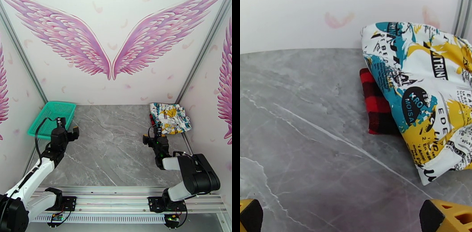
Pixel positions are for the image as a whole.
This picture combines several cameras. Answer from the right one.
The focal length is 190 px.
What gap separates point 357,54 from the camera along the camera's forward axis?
16.16 inches

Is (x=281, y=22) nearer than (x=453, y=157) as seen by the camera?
No

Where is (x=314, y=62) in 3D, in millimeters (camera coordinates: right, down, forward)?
(-84, -109, 369)

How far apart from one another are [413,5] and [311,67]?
0.908 feet

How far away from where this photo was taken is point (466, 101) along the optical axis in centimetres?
18.9

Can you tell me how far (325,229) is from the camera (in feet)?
0.499

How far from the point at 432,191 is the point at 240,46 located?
0.499 m

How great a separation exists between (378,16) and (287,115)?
0.300m

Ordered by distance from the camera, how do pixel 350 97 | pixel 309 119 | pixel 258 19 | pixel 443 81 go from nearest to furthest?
1. pixel 443 81
2. pixel 309 119
3. pixel 350 97
4. pixel 258 19

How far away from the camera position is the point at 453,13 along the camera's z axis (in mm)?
373

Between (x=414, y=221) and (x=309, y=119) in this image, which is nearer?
(x=414, y=221)

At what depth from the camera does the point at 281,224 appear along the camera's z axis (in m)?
0.148

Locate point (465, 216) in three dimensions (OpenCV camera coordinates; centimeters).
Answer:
(5.6, 4.9, 7.0)

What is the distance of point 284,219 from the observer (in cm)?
15.3

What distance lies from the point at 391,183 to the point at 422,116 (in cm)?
8.0

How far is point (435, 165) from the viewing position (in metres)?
0.177

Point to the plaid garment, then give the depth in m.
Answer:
(375, 103), 0.236 m

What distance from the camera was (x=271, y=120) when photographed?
0.807 ft
